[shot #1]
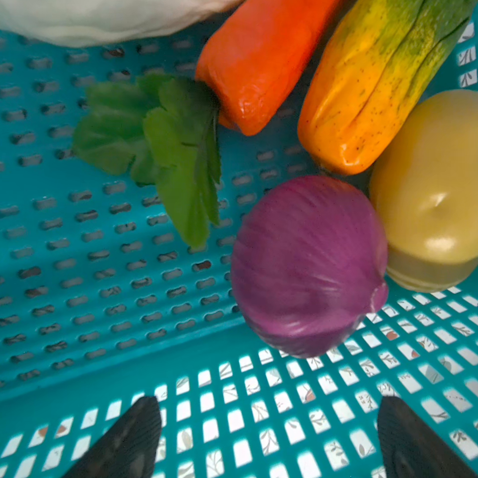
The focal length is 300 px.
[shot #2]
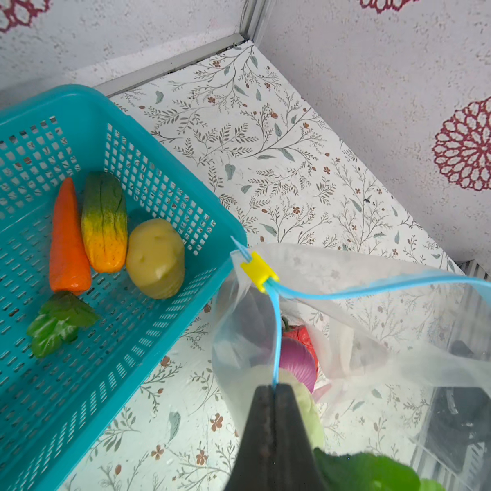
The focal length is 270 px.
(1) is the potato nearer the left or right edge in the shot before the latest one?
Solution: Right
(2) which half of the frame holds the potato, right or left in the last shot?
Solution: Left
